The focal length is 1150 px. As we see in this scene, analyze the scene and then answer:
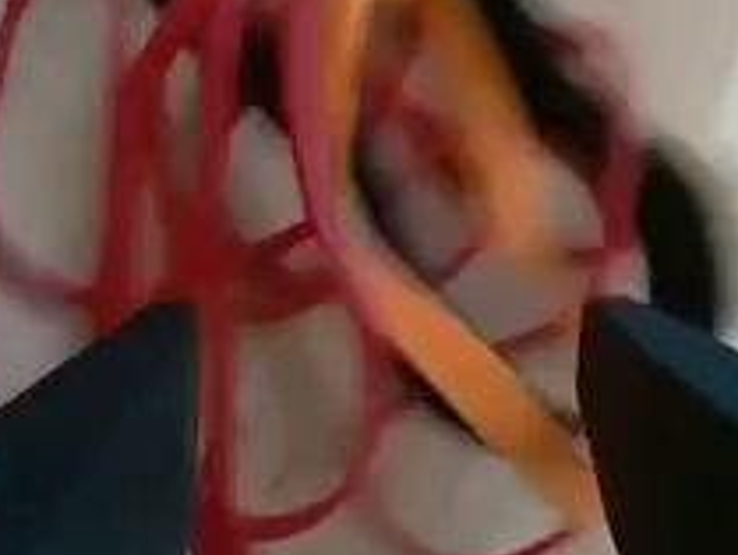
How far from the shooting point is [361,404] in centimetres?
14.0

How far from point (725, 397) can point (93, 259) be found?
7.2cm

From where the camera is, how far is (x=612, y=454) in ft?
0.332

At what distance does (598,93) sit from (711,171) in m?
0.041

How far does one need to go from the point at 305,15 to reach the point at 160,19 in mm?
18

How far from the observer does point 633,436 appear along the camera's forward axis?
9.6 centimetres

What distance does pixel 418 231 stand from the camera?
0.476 ft

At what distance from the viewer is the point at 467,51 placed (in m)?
0.143

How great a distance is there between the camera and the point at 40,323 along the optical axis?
12.3 centimetres

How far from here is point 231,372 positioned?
0.132 meters

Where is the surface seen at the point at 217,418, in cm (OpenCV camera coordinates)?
(-1.7, 1.6, 13.0)

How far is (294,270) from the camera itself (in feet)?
0.451

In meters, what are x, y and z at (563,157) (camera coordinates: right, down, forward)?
(0.025, -0.016, 0.147)

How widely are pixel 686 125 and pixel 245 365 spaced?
86mm

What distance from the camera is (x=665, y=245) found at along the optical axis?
0.155 meters

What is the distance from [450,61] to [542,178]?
1.9 cm

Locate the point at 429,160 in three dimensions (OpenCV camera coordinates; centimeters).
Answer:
(0.7, -1.5, 14.6)
